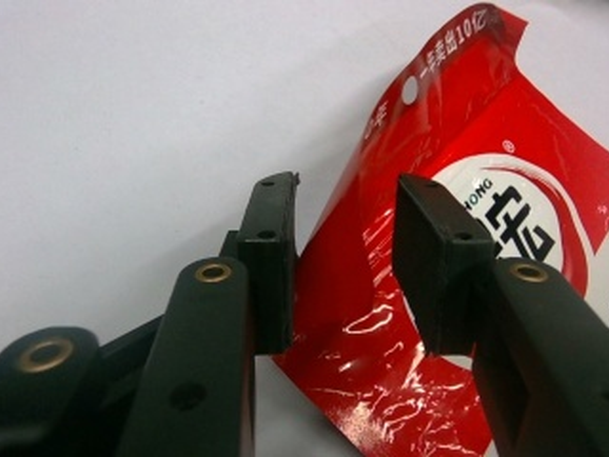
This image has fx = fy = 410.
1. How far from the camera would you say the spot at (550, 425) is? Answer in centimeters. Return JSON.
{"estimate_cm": 5.1}
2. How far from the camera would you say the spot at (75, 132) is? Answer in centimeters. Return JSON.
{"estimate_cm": 13.9}
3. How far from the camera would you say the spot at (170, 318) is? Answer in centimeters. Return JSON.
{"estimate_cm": 6.4}
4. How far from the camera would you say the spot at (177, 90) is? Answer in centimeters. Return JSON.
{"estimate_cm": 15.3}
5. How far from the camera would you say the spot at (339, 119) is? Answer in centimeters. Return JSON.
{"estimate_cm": 15.5}
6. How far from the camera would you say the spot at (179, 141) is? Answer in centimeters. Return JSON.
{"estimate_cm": 14.2}
